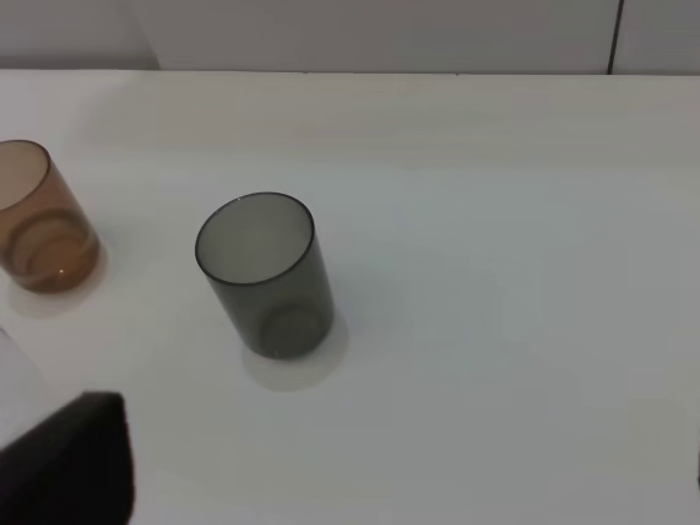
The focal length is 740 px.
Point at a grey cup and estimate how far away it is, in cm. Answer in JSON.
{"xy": [258, 245], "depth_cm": 44.6}
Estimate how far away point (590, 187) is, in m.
0.527
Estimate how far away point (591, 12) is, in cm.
55.9
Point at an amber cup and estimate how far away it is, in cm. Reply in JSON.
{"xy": [47, 237], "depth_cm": 49.7}
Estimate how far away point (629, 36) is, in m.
0.570
